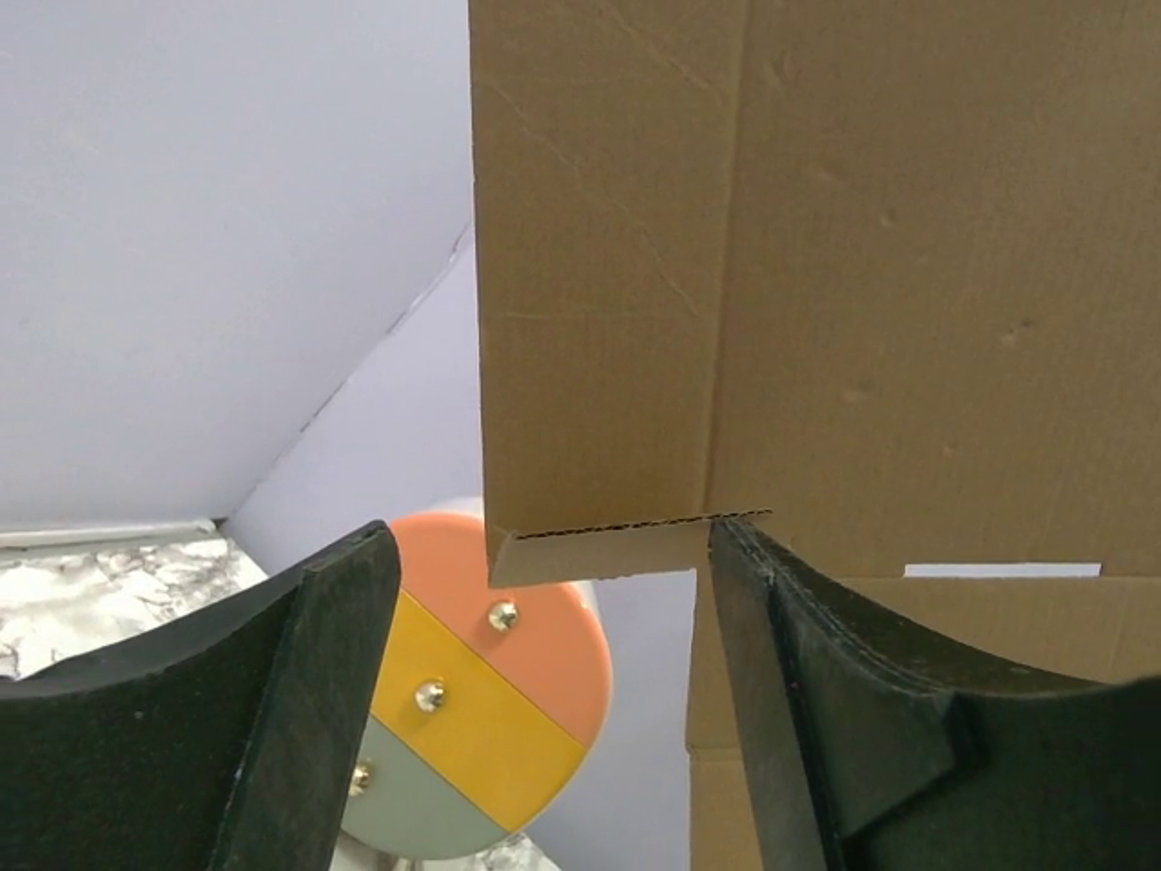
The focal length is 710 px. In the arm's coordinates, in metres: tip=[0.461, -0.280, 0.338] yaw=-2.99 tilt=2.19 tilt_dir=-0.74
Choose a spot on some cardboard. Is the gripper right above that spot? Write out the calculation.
Cardboard: at (820, 258)
Where the gripper would land: (552, 533)
Gap right in the picture ~ 0.005 m
Gap up in the picture ~ -0.002 m
Picture right, in the arm's axes = (cos(yaw), sin(yaw)) = (cos(-2.99), sin(-2.99)) = (-0.989, -0.151)
Picture up, in the arm's axes = (-sin(yaw), cos(yaw)) = (0.151, -0.989)
Move = gap right * picture right + gap up * picture up = 0.005 * (-0.989, -0.151) + (-0.002) * (0.151, -0.989) = (-0.005, 0.001) m
New position = tip + move = (0.461, -0.280) + (-0.005, 0.001) = (0.456, -0.279) m
Distance to move = sqrt((-0.005)**2 + 0.001**2) = 0.005 m
Lined up (within 0.02 m)? 0.005 < 0.02, so yes
